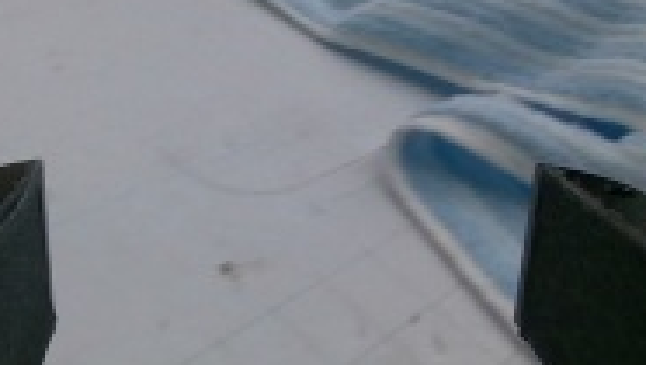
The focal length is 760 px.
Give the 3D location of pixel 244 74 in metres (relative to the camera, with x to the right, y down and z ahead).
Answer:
(-0.031, -0.042, 0.291)

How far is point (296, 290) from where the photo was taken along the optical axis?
0.208 meters

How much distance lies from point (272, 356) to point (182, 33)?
16.5 cm

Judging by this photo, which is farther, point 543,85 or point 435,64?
point 435,64

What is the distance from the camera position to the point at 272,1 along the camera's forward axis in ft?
1.142

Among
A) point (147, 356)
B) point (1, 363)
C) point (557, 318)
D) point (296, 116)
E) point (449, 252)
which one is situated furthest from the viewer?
point (296, 116)

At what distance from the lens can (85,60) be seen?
273mm

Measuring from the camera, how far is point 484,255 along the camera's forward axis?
237mm

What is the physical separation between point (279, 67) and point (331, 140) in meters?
0.050

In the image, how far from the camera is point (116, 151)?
0.235 meters

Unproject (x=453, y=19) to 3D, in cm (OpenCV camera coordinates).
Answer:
(5.1, -6.6, 31.5)

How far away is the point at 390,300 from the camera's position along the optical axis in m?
0.214

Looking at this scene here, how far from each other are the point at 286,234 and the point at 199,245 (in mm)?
27

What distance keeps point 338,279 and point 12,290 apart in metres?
0.139

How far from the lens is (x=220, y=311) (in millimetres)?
195

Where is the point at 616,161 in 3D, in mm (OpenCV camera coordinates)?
(89, -6, 247)

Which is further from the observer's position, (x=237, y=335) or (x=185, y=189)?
(x=185, y=189)

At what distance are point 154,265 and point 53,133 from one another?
2.59 inches

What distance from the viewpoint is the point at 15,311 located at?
0.083 m

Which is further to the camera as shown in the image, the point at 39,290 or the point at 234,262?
the point at 234,262

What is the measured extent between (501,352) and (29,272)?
0.150 meters

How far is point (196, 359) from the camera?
0.593ft

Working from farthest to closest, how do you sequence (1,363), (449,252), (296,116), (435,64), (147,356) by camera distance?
1. (435,64)
2. (296,116)
3. (449,252)
4. (147,356)
5. (1,363)
